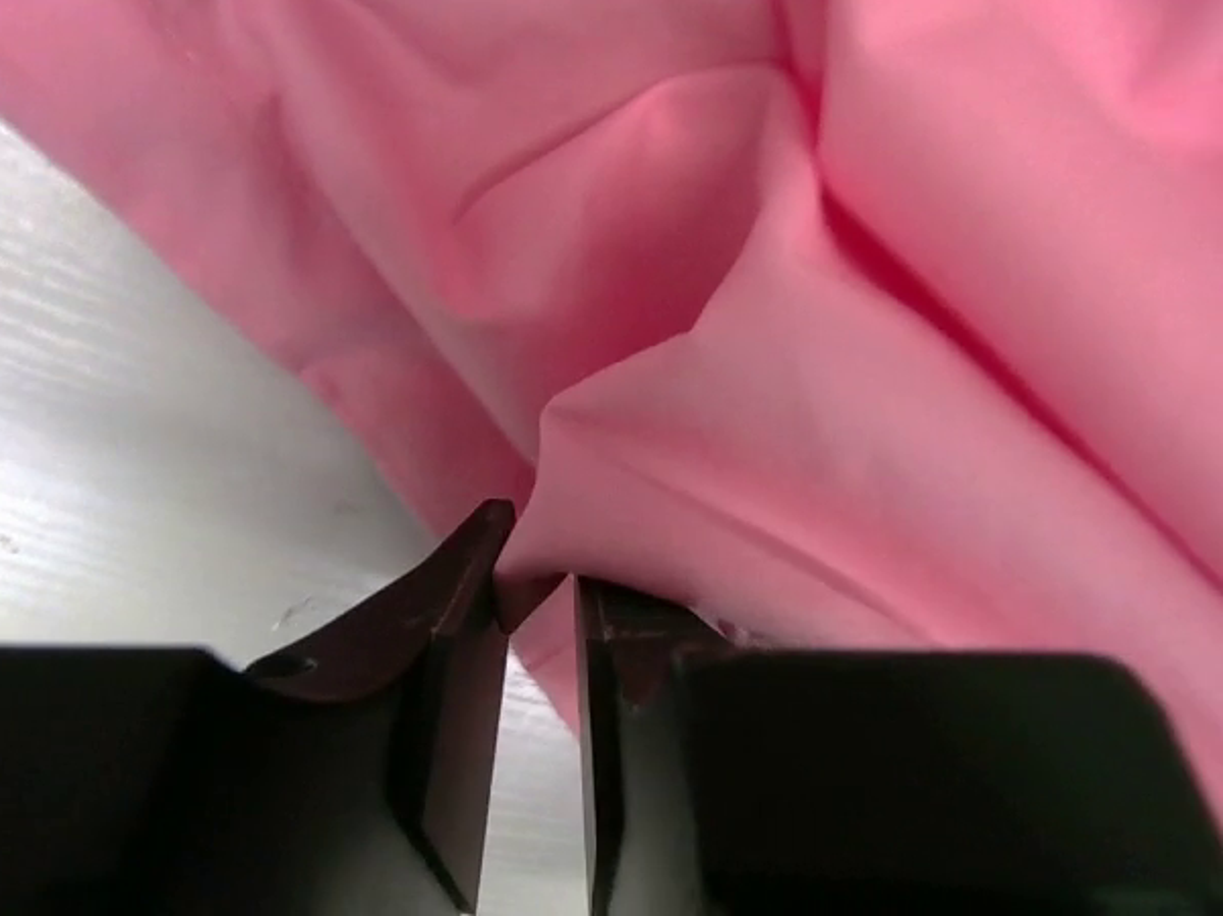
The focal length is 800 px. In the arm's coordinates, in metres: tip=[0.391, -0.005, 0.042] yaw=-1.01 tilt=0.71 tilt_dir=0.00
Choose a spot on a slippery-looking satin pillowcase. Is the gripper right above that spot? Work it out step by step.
Slippery-looking satin pillowcase: at (837, 389)
Spot straight below the gripper: (523, 508)
Error right in the image ~ 0.025 m
Error up in the image ~ 0.034 m
Image right, in the arm's axes = (cos(yaw), sin(yaw)) = (cos(-1.01), sin(-1.01)) = (0.532, -0.847)
Image up, in the arm's axes = (-sin(yaw), cos(yaw)) = (0.847, 0.532)
Move = error right * image right + error up * image up = 0.025 * (0.532, -0.847) + 0.034 * (0.847, 0.532) = (0.042, -0.003) m
Goal = tip + move = (0.391, -0.005) + (0.042, -0.003) = (0.433, -0.008) m
Distance to move = sqrt(0.042**2 + (-0.003)**2) = 0.042 m
Lined up (within 0.02 m)? 0.042 >= 0.02, so no
